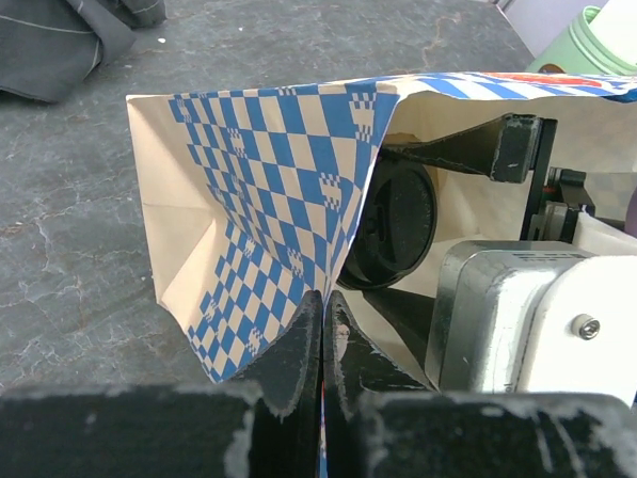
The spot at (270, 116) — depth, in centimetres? 15.2
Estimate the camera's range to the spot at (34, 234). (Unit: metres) 0.342
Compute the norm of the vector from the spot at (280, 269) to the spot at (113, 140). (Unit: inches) 11.1
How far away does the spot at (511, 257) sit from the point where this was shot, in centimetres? 10.5
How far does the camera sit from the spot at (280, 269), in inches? 7.7
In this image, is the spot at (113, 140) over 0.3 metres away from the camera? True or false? True
